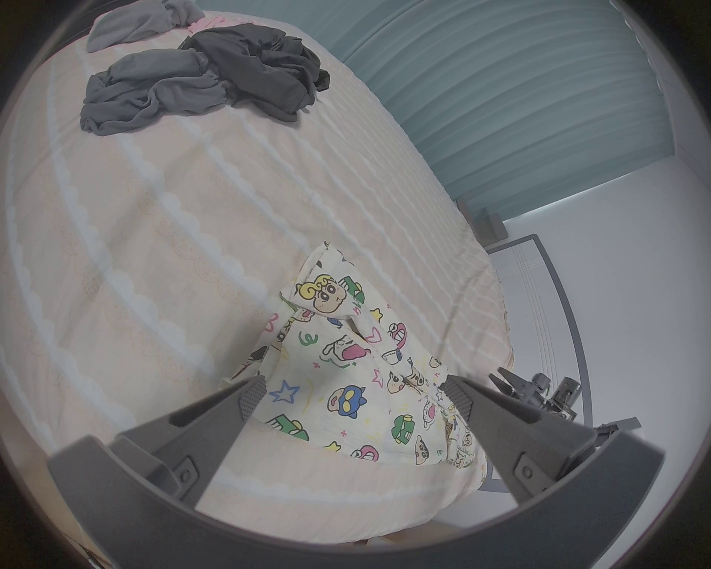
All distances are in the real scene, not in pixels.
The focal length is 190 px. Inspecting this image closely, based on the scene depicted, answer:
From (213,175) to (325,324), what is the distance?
201mm

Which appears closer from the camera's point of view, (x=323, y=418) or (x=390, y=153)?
(x=323, y=418)

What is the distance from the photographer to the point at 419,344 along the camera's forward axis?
321 mm

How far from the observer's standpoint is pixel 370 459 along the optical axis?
0.601 feet

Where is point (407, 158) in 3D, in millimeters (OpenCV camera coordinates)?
(214, -515, 685)

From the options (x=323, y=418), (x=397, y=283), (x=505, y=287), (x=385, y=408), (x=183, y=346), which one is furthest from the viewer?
(x=505, y=287)

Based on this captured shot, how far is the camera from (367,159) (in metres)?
0.410

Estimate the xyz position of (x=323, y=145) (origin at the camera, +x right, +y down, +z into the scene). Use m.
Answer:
(-0.059, -0.257, 0.305)

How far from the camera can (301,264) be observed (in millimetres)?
209

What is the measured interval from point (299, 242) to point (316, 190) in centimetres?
9.8

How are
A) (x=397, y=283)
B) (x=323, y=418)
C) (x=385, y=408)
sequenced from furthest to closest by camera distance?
(x=397, y=283)
(x=385, y=408)
(x=323, y=418)

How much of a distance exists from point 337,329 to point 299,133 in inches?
12.74

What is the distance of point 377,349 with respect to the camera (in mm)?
230

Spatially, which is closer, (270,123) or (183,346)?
(183,346)

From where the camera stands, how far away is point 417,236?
0.467 metres

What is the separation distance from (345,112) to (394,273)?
19.19 inches

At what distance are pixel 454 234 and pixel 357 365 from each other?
80.5 centimetres

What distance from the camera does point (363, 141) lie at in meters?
0.438

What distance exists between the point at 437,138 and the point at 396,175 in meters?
0.989

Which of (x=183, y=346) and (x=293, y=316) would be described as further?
(x=293, y=316)

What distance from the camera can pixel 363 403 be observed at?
0.204 meters

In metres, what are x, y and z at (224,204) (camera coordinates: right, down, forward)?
(-0.131, -0.081, 0.163)

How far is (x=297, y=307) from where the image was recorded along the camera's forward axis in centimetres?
19.0
